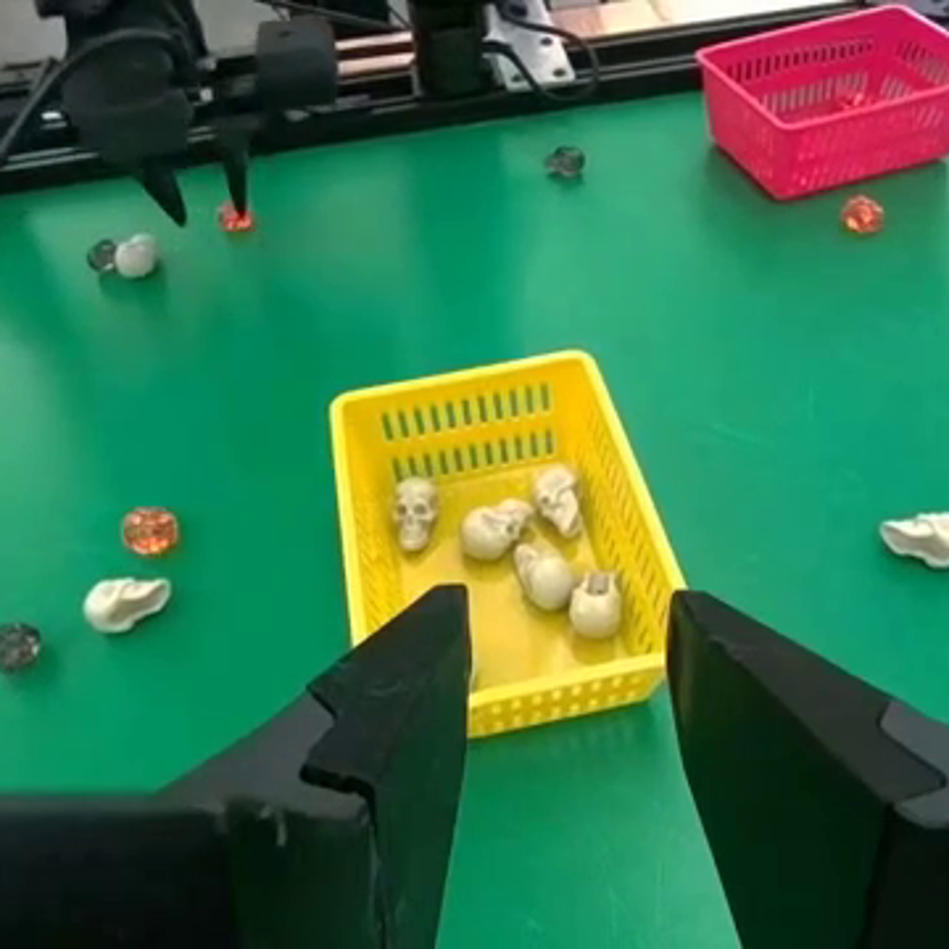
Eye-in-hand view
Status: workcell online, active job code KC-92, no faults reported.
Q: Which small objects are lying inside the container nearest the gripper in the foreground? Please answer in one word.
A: Skulls
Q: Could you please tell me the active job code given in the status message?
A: The active job code is KC-92.
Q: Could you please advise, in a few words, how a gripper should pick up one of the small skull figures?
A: Grip gently around the rounded cranium.
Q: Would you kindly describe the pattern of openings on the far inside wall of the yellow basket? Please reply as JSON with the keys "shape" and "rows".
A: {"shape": "vertical slots", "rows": 2}
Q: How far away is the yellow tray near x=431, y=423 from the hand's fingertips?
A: 0.271m.
